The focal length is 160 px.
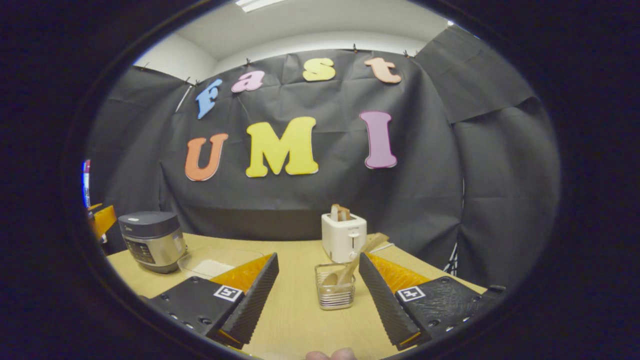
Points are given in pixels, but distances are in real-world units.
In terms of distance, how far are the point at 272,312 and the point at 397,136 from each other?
34.00 inches

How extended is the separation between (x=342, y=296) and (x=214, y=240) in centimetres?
71.7

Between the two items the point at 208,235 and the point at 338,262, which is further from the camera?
the point at 208,235

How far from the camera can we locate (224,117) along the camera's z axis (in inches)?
30.16

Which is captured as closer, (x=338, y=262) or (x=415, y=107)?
(x=338, y=262)

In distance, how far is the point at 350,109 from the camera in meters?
0.706

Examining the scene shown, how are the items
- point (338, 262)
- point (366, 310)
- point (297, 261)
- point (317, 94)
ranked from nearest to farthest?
point (366, 310)
point (338, 262)
point (297, 261)
point (317, 94)

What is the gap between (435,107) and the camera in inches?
23.85

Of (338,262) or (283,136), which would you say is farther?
(283,136)

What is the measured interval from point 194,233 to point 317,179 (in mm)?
815

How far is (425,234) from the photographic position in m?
0.624

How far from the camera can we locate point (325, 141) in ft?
2.309

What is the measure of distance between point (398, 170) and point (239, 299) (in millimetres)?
755

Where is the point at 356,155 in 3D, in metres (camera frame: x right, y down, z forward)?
(0.171, -0.195, 0.679)

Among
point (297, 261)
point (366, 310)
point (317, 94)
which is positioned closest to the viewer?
point (366, 310)

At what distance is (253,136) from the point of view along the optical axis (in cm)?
74.0

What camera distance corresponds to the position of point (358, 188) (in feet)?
2.292

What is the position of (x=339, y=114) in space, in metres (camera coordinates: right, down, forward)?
(0.110, -0.441, 0.709)

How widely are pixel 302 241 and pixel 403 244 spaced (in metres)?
0.487

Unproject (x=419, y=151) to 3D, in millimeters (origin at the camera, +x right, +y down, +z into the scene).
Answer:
(481, -230, 642)

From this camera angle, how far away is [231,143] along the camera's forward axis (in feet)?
2.475

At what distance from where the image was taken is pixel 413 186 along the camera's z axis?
2.170 ft

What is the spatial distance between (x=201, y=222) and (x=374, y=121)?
109.1 centimetres
